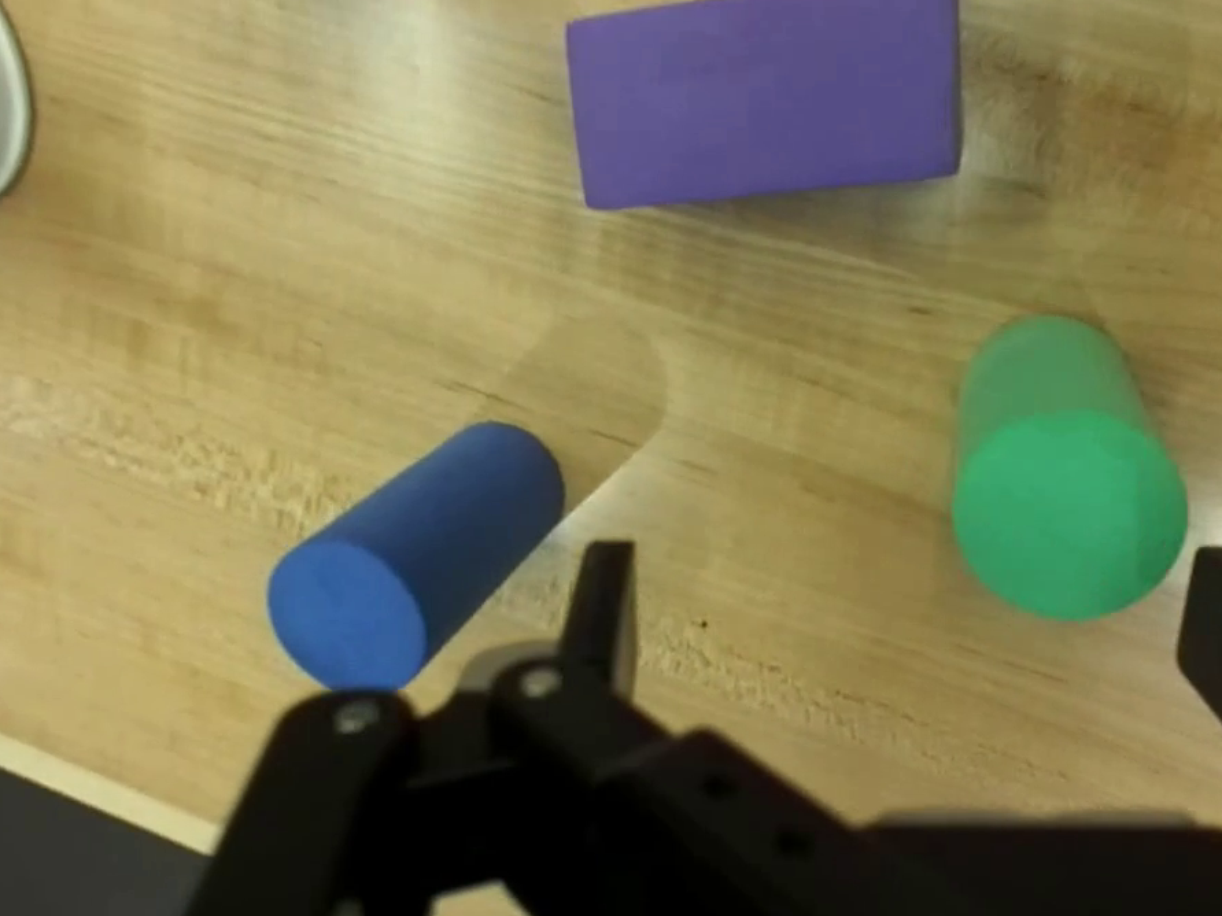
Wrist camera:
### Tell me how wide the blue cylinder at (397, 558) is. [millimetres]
36 millimetres.

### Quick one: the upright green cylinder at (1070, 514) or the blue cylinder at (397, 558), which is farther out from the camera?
The blue cylinder.

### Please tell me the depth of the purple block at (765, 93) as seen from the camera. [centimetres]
19.3 centimetres.

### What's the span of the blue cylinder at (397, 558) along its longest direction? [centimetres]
8.5 centimetres.

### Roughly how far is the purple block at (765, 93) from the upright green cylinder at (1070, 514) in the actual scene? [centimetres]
9.7 centimetres.

